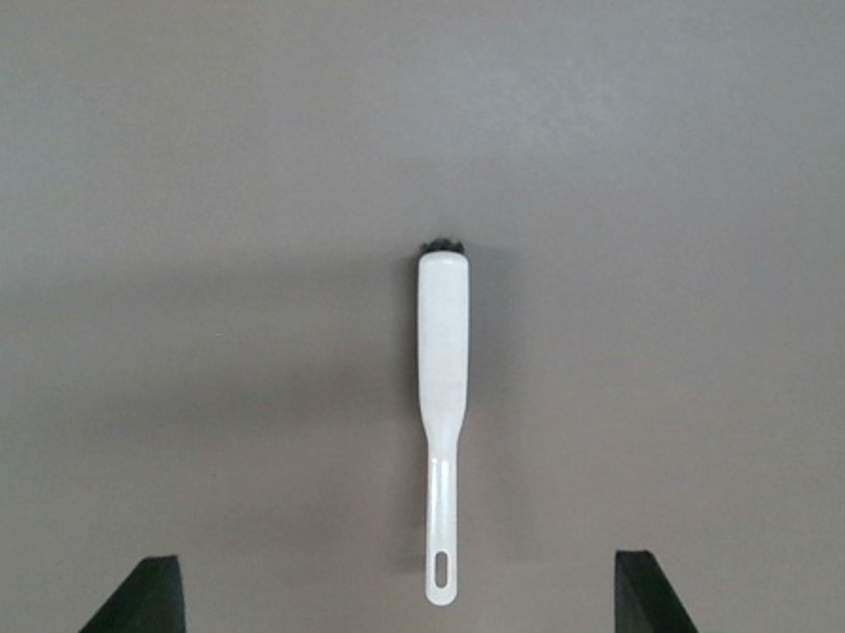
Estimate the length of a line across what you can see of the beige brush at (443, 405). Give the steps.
Physical size ≈ 27.8 cm
Edge pixels: (443, 251), (443, 605)
Size in the image = 605 − 251 = 354 px
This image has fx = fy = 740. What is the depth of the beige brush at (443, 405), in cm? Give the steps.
Depth = focal length × physical size ÷ size in the image = 740 × 27.8 ÷ 354 = 58.1 cm
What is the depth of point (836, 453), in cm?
64.6
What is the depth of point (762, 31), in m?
0.578
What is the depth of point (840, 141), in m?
0.595
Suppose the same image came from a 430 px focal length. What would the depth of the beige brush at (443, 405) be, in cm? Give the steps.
Depth = focal length × physical size ÷ size in the image = 430 × 27.8 ÷ 354 = 33.8 cm
